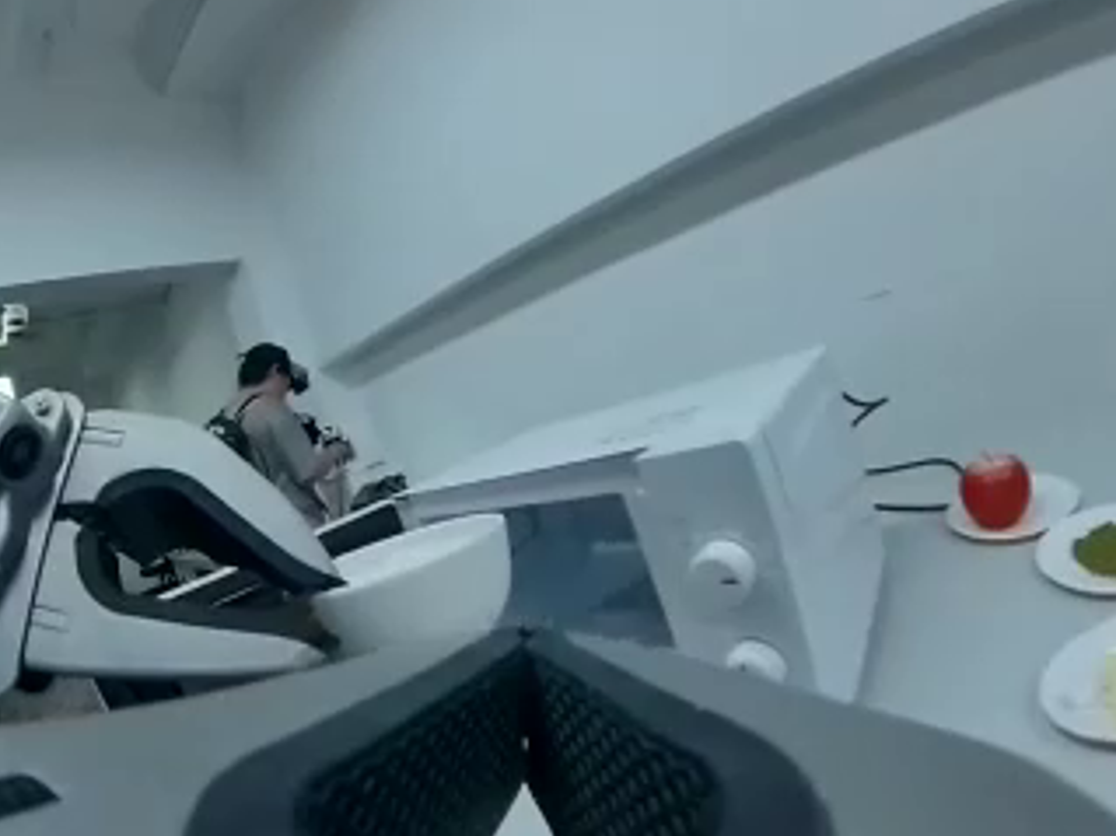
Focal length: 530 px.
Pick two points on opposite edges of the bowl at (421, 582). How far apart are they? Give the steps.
Actual span ≈ 6.9 cm
Opposite edges: (327, 629), (508, 563)
Apparent span = √((508 − 327)² + (629 − 563)²) = 193 px
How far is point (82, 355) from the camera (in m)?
4.289
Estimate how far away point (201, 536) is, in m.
0.185
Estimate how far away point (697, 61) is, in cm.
118.6
